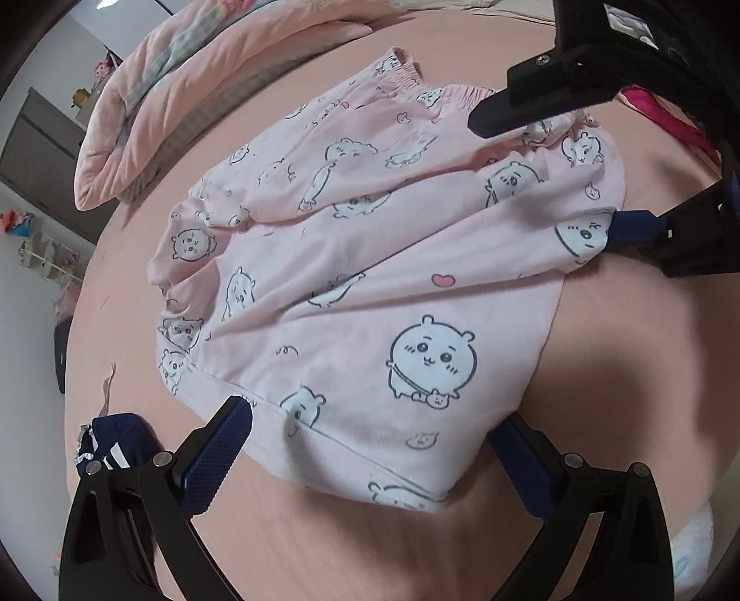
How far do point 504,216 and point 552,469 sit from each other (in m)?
0.108

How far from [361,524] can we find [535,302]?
0.432ft

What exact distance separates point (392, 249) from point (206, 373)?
5.66 inches

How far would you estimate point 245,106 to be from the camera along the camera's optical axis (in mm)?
430

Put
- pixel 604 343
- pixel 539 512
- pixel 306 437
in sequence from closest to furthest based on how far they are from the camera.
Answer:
pixel 539 512
pixel 604 343
pixel 306 437

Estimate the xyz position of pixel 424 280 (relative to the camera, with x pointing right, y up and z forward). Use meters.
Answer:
(0.026, 0.015, 0.126)

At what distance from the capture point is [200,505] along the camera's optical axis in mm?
61

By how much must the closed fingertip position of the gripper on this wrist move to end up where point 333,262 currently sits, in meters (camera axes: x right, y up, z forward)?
(-0.017, 0.062, 0.016)

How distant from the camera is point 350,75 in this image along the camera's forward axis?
291mm

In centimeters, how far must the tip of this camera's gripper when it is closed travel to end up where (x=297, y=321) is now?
5.5

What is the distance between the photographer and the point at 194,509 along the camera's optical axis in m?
0.057

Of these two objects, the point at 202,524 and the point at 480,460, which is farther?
the point at 202,524

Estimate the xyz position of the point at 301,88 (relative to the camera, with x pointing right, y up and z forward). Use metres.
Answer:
(-0.105, 0.361, 0.340)

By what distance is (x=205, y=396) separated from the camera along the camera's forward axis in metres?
0.166

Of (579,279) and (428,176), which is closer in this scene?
(579,279)

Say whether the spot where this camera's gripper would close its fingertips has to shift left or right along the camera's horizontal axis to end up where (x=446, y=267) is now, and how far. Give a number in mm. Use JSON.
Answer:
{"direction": "right", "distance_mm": 36}

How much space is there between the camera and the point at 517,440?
83 mm

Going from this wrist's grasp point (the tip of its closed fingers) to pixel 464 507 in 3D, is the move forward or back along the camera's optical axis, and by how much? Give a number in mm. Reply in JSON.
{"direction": "back", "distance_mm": 35}

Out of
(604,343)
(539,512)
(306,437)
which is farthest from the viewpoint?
(306,437)

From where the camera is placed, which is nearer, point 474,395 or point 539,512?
point 539,512

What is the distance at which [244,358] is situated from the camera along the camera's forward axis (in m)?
0.160

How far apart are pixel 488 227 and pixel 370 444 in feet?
0.365

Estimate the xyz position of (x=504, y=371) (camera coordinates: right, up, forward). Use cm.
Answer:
(5.7, -2.3, 10.7)

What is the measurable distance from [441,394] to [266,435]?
0.308 ft

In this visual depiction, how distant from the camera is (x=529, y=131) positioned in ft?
0.432

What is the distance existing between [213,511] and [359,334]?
164 millimetres

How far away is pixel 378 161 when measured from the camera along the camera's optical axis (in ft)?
0.529
